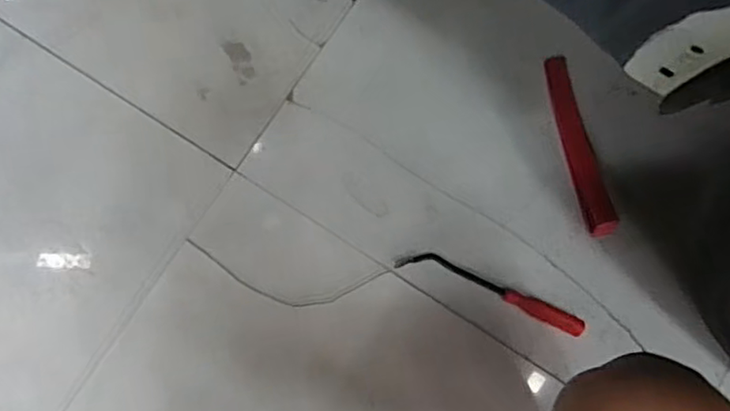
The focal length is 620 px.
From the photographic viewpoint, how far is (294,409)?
693 mm

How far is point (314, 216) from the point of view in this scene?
0.74 metres

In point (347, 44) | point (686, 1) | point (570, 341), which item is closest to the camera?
point (686, 1)

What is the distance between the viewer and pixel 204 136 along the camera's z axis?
75.4cm

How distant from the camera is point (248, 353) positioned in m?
0.71

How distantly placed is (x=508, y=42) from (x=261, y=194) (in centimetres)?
35.6

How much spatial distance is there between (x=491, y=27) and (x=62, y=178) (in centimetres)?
55.1

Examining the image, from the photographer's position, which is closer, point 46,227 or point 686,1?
point 686,1

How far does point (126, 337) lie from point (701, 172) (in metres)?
0.62

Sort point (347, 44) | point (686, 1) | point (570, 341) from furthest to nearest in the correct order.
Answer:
point (347, 44) → point (570, 341) → point (686, 1)

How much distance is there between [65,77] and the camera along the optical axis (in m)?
0.76

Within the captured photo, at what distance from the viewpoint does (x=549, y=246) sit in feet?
2.40

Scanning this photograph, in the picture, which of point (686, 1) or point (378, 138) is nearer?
point (686, 1)

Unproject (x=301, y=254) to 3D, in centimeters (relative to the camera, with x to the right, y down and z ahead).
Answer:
(-7.5, 5.8, 73.2)

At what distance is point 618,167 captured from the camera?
0.74 metres

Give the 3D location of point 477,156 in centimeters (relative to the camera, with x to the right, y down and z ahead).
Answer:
(13.7, -6.0, 76.0)

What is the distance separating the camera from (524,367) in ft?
2.33

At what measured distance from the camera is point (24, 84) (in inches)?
29.87

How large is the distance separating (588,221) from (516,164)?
10.8cm

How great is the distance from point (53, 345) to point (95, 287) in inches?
3.12

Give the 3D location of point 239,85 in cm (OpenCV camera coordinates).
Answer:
(-15.5, -14.8, 77.0)

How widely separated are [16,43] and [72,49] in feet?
0.22

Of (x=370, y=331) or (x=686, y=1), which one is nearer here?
(x=686, y=1)
